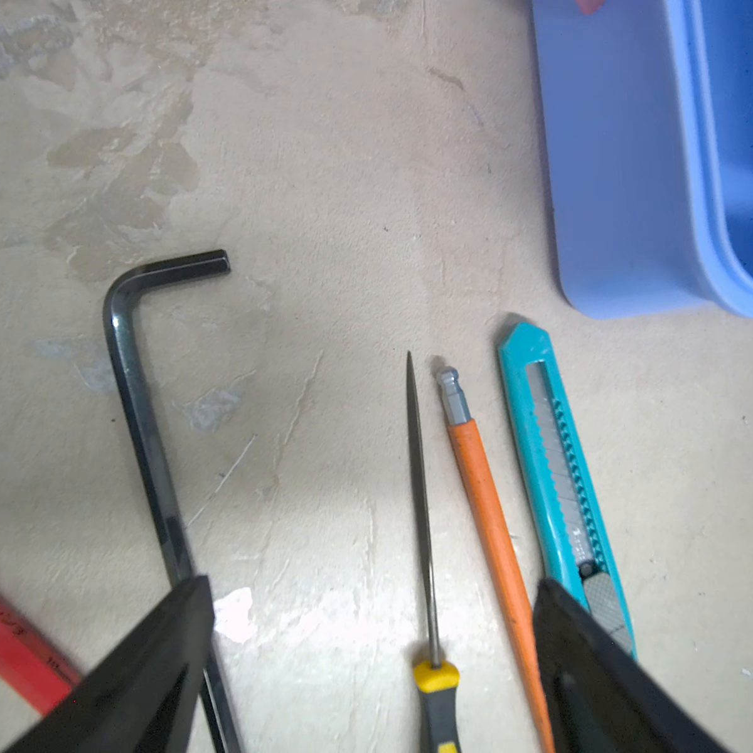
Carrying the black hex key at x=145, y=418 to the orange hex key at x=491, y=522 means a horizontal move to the right in the frame.
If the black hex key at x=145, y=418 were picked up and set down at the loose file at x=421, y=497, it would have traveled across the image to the right.
